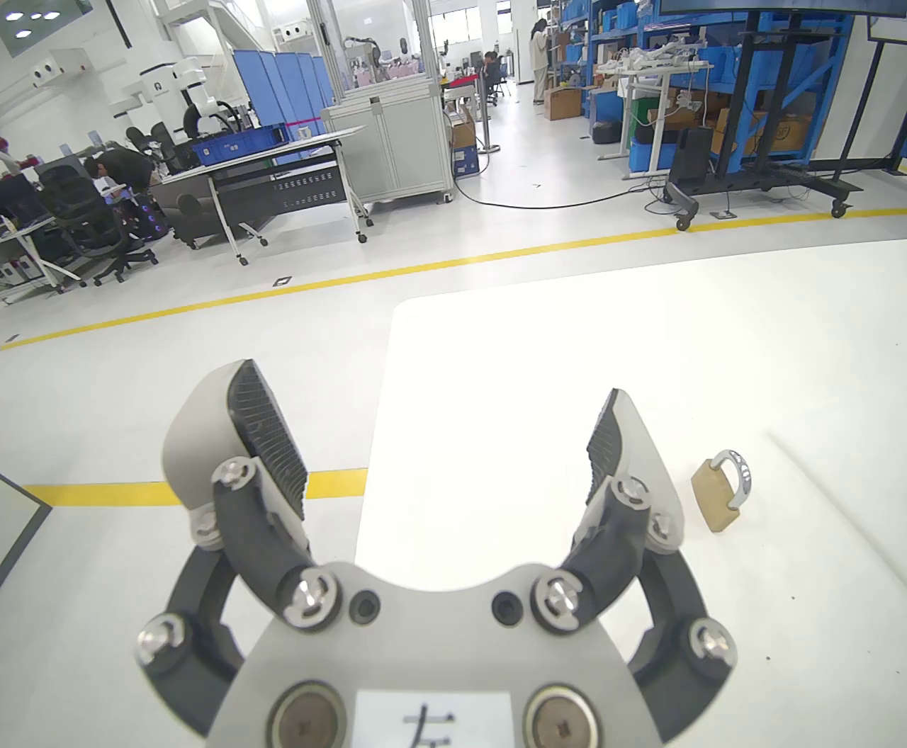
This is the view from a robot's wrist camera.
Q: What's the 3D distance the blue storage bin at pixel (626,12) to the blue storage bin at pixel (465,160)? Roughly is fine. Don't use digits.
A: Two hundred thirty-five centimetres.
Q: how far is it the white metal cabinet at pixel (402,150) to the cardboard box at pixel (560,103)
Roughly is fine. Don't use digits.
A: Three hundred ninety-seven centimetres.
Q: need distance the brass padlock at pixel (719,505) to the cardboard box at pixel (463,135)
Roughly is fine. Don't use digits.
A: Four hundred thirteen centimetres.
